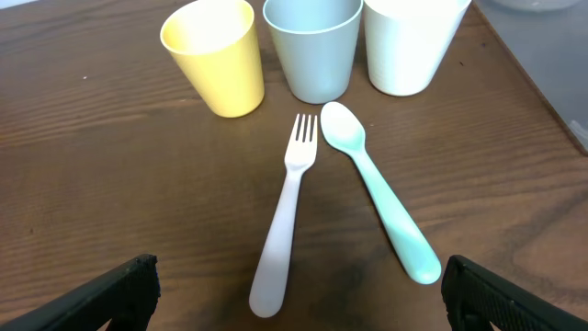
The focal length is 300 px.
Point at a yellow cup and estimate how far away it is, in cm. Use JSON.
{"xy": [209, 37], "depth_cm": 26.8}
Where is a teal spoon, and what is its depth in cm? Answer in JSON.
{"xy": [344, 131], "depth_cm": 25.3}
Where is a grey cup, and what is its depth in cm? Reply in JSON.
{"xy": [317, 47], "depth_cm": 22.1}
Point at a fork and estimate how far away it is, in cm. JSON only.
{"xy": [268, 288], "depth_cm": 19.5}
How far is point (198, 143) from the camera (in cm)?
27.6
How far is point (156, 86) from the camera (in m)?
0.329
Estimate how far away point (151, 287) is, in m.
0.093
